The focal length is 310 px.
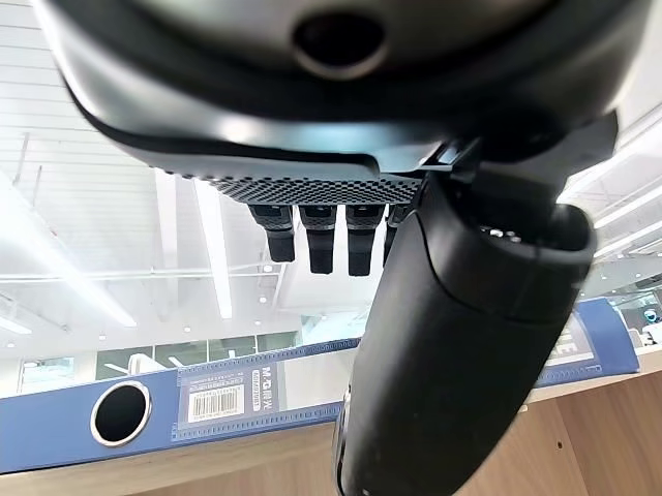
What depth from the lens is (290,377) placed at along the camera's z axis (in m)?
0.16

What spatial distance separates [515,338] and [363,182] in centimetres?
4.9

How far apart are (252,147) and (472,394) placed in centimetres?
6.8

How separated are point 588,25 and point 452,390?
0.217ft

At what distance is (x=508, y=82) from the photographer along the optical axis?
2.00 inches

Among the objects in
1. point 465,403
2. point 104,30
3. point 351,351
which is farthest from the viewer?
point 351,351

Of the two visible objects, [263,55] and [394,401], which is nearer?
[263,55]

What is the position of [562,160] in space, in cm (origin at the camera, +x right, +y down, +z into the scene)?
(3.9, -1.8, 5.7)

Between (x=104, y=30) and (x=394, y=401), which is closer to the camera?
(x=104, y=30)

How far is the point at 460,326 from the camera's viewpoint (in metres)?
0.06

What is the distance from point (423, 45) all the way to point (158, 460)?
0.19 metres

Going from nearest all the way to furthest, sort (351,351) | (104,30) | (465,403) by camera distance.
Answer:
(104,30) → (465,403) → (351,351)

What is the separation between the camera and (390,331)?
72mm

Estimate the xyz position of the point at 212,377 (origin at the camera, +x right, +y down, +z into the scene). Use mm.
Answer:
(-69, 60, 160)

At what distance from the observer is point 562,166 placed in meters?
0.06

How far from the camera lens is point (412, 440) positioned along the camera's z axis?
0.07 metres

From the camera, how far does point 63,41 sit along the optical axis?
47 mm

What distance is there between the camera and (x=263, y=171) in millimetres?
74

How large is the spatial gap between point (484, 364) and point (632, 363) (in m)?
0.18

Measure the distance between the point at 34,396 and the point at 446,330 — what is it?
20.7cm

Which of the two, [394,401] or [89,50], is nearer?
[89,50]

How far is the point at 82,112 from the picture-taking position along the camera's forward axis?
60 millimetres

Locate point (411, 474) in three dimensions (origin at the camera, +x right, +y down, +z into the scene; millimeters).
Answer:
(15, 51, 75)
